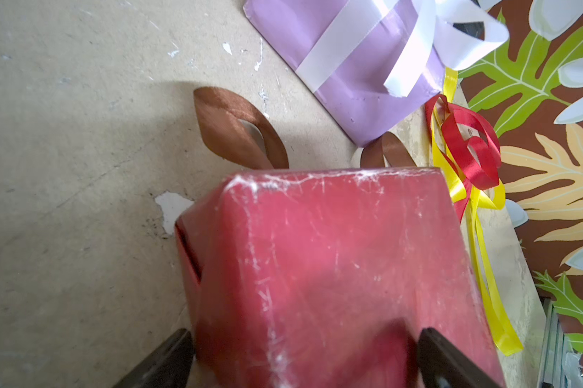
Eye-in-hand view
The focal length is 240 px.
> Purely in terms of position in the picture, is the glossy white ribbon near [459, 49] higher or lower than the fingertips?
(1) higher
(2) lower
1
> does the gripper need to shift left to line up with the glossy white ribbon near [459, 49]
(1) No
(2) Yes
1
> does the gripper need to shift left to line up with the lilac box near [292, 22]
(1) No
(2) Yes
2
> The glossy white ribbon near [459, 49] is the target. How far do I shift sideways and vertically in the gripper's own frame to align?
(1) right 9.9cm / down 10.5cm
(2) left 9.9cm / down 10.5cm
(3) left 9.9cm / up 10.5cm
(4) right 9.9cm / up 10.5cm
4
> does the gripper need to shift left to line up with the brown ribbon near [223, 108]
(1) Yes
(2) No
1
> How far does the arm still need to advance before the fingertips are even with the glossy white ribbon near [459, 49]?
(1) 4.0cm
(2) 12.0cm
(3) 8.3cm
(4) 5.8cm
2
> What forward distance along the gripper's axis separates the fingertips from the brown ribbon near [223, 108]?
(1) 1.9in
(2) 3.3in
2
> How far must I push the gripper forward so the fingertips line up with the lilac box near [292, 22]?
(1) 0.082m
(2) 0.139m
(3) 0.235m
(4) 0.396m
2
